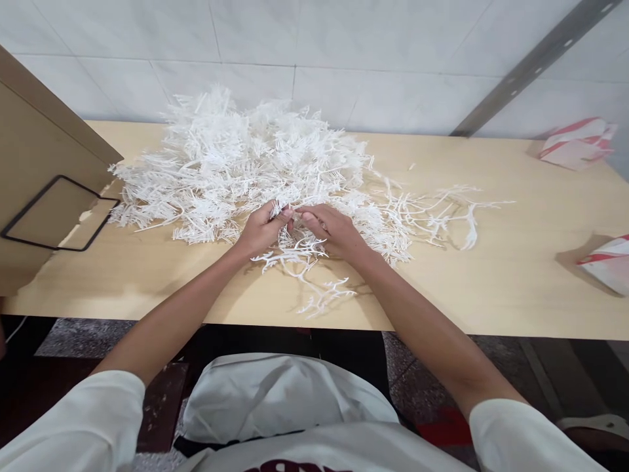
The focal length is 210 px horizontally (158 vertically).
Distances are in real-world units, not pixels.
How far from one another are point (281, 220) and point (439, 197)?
34.5 cm

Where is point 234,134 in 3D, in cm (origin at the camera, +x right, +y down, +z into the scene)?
(-13.0, -21.7, 32.0)

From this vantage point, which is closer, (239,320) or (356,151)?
(239,320)

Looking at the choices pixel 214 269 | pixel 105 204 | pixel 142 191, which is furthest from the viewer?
pixel 105 204

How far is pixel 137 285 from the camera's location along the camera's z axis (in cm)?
29.9

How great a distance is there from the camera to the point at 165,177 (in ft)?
1.01

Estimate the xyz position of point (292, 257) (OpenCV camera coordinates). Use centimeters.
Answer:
(-3.6, 4.5, 33.1)

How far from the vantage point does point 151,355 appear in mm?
224

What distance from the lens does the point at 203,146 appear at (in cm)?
30.5

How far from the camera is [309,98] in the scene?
1.634 feet

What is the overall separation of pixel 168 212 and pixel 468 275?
54.5cm

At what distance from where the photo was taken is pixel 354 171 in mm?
441

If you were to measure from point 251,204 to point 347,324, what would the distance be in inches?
12.62

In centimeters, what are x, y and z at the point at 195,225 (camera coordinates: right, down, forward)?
(-20.5, -2.4, 33.1)

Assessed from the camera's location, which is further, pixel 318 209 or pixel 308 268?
pixel 308 268

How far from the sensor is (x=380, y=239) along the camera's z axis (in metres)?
0.41

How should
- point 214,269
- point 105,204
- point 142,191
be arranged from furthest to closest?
point 105,204 → point 142,191 → point 214,269

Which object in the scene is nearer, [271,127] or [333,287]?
[333,287]

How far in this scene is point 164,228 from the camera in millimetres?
354

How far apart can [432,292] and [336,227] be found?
0.712 ft

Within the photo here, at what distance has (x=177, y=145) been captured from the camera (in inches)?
12.64

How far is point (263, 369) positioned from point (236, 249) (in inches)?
11.73

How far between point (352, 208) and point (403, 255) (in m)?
0.14
